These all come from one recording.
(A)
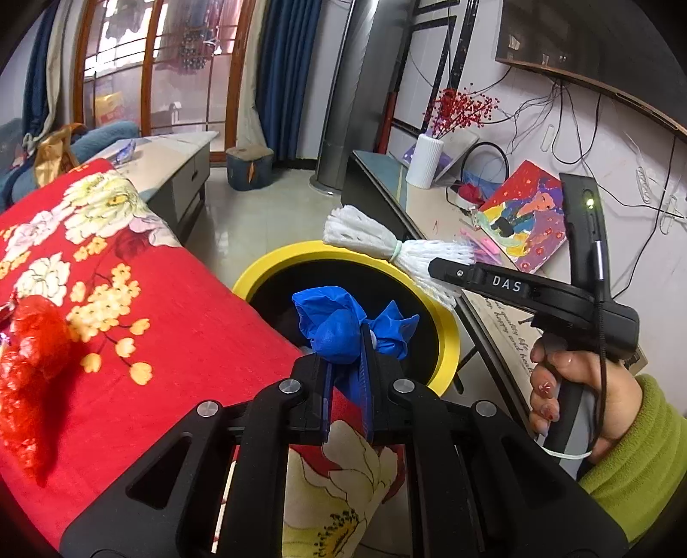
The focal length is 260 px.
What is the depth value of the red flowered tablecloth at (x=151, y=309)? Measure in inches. 6.6
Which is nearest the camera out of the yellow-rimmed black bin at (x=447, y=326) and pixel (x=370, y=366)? pixel (x=370, y=366)
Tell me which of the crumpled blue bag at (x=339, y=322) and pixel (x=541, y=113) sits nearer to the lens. crumpled blue bag at (x=339, y=322)
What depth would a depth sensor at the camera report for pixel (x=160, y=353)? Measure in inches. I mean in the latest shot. 5.6
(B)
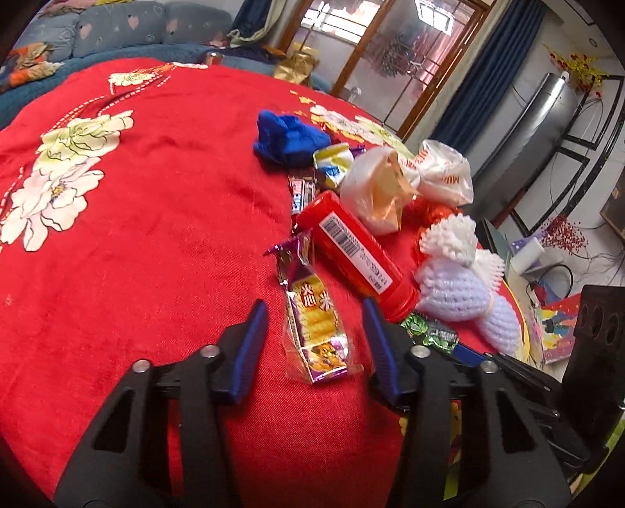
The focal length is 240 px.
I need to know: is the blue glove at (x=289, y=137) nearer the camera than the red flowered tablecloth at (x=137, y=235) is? Nope
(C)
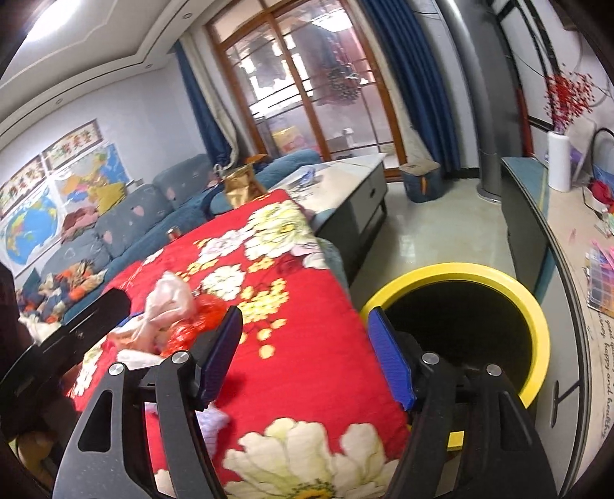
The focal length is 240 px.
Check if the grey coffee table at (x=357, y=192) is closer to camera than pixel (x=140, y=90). Yep
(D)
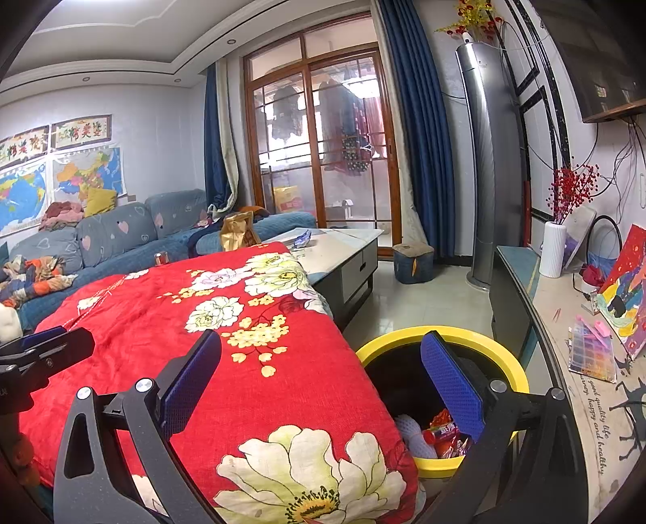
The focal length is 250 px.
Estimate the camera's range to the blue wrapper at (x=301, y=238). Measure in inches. 52.9
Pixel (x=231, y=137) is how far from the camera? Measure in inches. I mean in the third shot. 94.2
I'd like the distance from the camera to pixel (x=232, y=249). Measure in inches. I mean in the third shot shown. 19.1
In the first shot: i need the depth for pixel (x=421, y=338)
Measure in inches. 13.7
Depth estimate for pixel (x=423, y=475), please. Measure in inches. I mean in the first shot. 1.7
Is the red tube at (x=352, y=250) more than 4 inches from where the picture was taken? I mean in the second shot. Yep
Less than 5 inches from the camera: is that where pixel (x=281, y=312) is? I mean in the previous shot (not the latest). Nope
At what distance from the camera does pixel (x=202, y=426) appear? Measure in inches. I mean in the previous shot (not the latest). 5.7
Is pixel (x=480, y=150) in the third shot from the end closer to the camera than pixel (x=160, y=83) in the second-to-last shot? Yep
